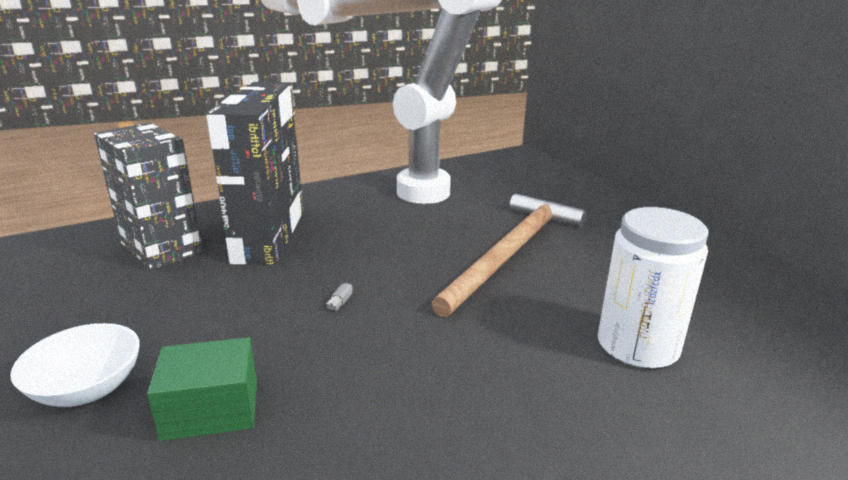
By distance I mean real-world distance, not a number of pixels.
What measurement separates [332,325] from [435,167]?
1.224 ft

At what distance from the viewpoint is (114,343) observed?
57.8 centimetres

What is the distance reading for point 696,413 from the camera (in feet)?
1.74

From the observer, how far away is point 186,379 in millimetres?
484

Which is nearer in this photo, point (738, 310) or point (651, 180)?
point (738, 310)

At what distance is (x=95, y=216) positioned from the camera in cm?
232.8

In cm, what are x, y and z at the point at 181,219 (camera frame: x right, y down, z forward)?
(-30.5, -2.6, 74.7)

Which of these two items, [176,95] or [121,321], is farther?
[176,95]

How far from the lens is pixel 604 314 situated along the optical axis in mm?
597

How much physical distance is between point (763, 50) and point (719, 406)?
1.557 feet

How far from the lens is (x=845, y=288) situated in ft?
2.38

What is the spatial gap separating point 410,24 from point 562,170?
301.4 centimetres

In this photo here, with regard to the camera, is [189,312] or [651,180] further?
[651,180]

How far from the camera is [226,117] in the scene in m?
0.67

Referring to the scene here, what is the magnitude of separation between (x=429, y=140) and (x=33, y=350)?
0.57 metres

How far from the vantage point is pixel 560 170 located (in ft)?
3.55

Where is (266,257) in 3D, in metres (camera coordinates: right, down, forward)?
(-0.200, 0.022, 0.753)
